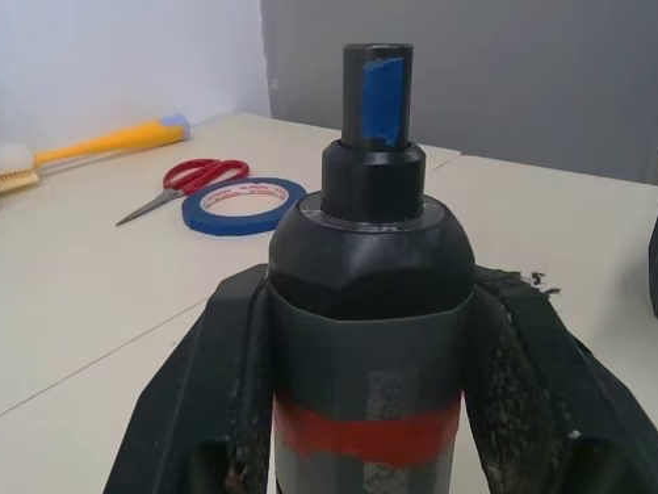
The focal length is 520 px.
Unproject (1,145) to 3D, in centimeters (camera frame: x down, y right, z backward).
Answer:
(-10.5, -33.7, -52.2)

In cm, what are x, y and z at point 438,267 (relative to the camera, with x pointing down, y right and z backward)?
(0.3, 1.6, -7.5)

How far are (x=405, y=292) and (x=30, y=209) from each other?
0.496 m

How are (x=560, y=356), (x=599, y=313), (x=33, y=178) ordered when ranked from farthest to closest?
(x=33, y=178) > (x=599, y=313) > (x=560, y=356)

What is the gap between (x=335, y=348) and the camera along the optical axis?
0.076 meters

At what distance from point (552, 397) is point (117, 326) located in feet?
0.931

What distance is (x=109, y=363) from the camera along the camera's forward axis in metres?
0.272

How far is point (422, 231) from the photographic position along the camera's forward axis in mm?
75

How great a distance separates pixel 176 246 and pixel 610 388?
36.1 centimetres

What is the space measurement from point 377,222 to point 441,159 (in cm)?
46.6

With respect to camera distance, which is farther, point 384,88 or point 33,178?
point 33,178

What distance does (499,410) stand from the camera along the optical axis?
7.3 centimetres

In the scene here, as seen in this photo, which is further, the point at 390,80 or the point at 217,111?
the point at 217,111

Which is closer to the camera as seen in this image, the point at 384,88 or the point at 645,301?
the point at 384,88

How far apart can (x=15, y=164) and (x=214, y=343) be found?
1.815 ft

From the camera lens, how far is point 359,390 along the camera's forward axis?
0.078m

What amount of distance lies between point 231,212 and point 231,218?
24mm

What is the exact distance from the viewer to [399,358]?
2.99 inches

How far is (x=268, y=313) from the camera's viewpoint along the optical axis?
83mm

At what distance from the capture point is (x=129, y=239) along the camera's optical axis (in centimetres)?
40.6

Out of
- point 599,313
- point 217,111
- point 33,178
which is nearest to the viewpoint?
point 599,313

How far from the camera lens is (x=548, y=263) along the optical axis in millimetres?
332

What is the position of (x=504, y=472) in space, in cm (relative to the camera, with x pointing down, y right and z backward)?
(3.1, 2.4, -7.2)
